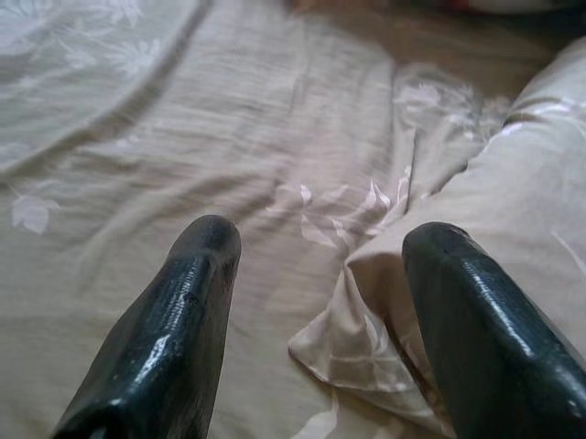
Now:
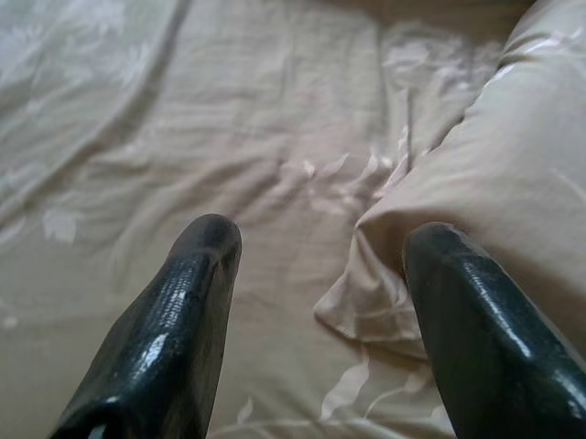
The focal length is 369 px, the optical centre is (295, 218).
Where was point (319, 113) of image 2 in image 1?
[323, 139]
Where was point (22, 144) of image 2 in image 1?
[6, 121]
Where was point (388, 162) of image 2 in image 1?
[387, 200]
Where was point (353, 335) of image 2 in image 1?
[326, 378]
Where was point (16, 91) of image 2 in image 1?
[12, 65]
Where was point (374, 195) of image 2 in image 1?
[368, 232]
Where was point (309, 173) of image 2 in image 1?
[305, 199]
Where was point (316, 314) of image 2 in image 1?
[290, 349]
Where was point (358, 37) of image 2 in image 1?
[373, 69]
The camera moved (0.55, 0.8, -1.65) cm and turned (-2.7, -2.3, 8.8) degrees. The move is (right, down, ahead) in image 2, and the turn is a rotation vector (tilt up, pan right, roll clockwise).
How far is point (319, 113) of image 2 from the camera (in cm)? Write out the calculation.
In image 1: (323, 139)
Lens distortion: small
Without the rotation = (323, 139) rotated by (2.7, 2.3, -8.8) degrees = (324, 116)
Parallax in x = 324 - 319 = 5 px, too small to triangulate
Estimated depth: about 42.4 cm
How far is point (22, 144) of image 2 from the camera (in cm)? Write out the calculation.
In image 1: (6, 121)
Lens distortion: small
Without the rotation = (6, 121) rotated by (2.7, 2.3, -8.8) degrees = (14, 149)
Parallax in x = 14 - 22 = -8 px, too small to triangulate
Estimated depth: about 35.7 cm
